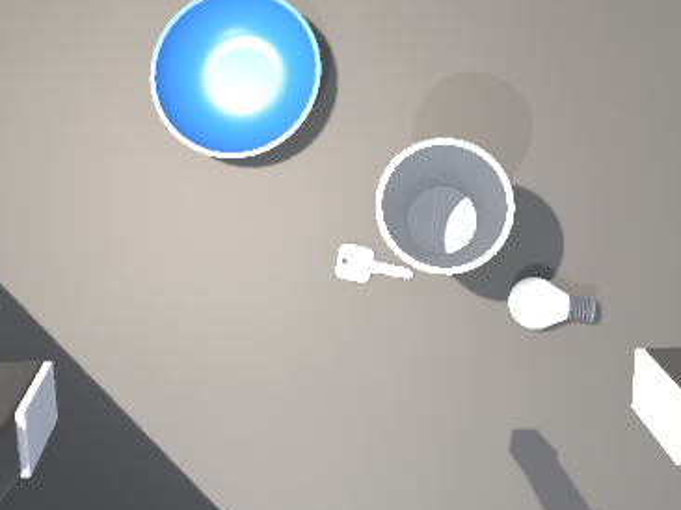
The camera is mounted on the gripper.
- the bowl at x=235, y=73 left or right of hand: left
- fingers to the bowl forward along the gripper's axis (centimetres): 40.5
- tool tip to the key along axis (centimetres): 35.0
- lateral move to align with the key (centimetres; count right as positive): 3.9
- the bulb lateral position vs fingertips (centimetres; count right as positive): 13.5
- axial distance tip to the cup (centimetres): 35.4
